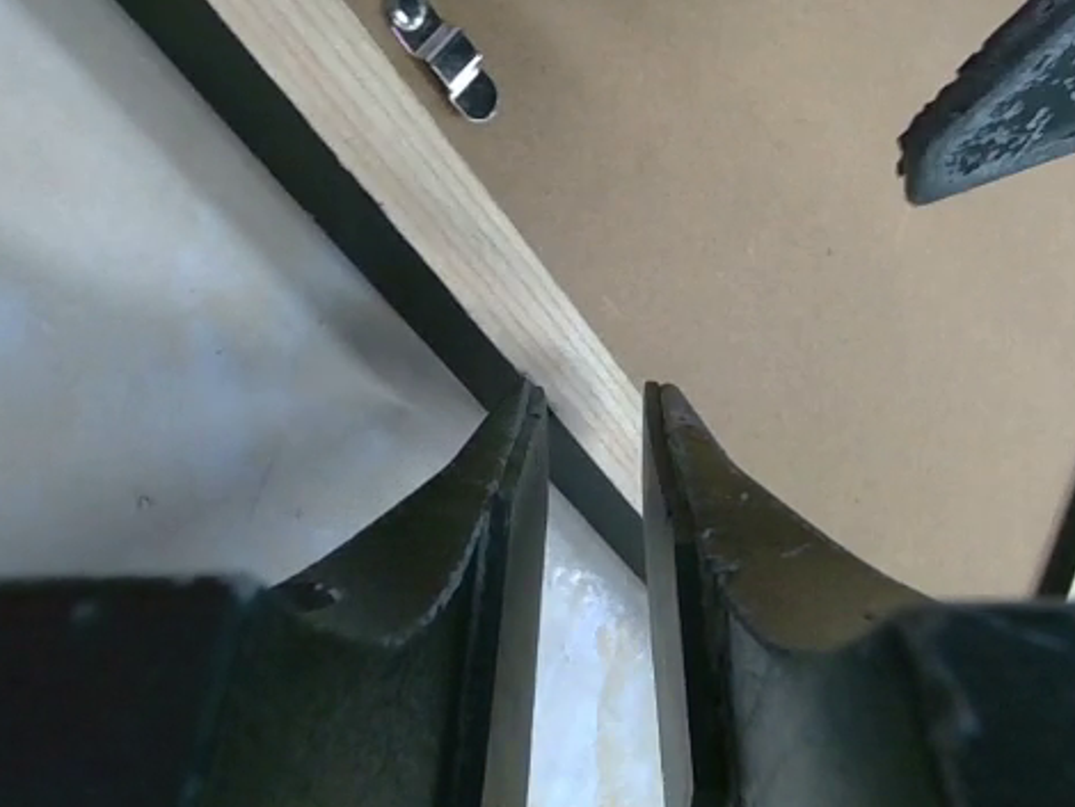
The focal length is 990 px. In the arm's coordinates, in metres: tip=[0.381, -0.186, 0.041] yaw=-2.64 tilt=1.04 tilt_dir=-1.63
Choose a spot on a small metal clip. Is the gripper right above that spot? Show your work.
Small metal clip: pixel (426, 33)
Going straight down, the gripper lands at: (493, 391)
Offset right in the picture ≈ -0.021 m
Offset up in the picture ≈ 0.055 m
Picture right, in the arm's axes = (cos(yaw), sin(yaw)) = (cos(-2.64), sin(-2.64)) = (-0.877, -0.481)
Picture up, in the arm's axes = (-sin(yaw), cos(yaw)) = (0.481, -0.877)
Move = offset right × picture right + offset up × picture up = -0.021 × (-0.877, -0.481) + 0.055 × (0.481, -0.877) = (0.045, -0.038) m
New position = tip + move = (0.381, -0.186) + (0.045, -0.038) = (0.426, -0.224) m
Length of the move = √(0.045² + (-0.038)²) = 0.059 m
Lined up (within 0.02 m)? 0.059 ≥ 0.02, so no
